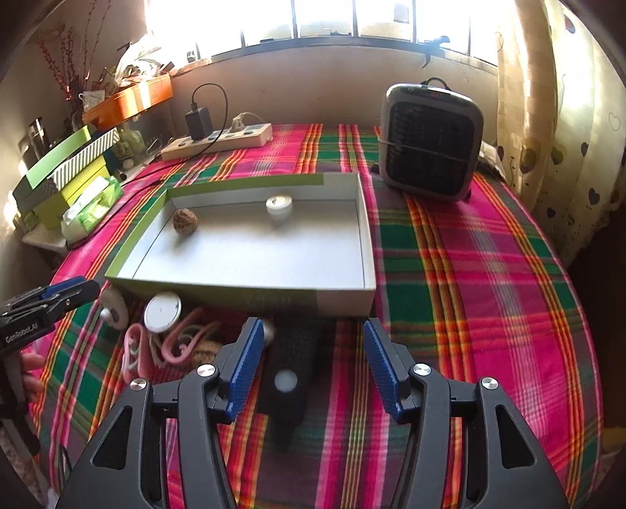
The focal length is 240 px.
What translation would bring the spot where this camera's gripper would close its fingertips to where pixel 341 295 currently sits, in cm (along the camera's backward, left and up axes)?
(-2.4, -1.9, 1.6)

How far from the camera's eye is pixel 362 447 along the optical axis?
11.3 cm

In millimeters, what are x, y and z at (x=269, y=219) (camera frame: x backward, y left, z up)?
(-251, 44, 46)

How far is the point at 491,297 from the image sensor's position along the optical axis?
170mm

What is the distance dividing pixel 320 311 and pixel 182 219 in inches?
6.91

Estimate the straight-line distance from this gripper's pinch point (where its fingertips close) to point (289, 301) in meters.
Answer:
0.04

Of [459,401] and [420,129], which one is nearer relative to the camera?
[459,401]

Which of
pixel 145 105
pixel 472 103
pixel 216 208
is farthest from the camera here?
pixel 145 105

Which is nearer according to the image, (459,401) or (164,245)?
(459,401)

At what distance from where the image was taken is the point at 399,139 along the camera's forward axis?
0.23 meters

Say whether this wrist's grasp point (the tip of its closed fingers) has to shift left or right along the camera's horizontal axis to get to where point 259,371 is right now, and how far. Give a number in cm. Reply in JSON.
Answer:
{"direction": "left", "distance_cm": 3.6}

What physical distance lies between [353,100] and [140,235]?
0.52 m

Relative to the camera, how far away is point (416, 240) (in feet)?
0.73

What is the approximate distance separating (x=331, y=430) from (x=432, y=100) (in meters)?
0.29

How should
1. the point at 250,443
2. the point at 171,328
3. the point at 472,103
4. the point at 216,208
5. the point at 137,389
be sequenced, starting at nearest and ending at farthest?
the point at 137,389
the point at 250,443
the point at 171,328
the point at 472,103
the point at 216,208

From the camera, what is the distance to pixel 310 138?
41.9cm

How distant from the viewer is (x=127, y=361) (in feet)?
0.45

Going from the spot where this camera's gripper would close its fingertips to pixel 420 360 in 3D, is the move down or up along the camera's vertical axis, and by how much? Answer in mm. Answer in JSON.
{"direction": "down", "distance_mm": 31}

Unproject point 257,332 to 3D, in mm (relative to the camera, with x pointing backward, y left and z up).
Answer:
(-105, 24, -31)

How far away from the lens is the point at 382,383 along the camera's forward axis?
81 millimetres

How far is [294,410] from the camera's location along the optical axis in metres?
0.12

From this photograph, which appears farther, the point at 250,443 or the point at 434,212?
the point at 434,212

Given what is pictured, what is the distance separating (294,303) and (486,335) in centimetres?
15.6

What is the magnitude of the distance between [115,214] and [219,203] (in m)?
0.23

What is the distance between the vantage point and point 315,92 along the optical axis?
1.548 ft

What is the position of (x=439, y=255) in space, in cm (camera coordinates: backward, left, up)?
(-20.6, -12.3, 0.7)

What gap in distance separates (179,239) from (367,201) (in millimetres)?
219
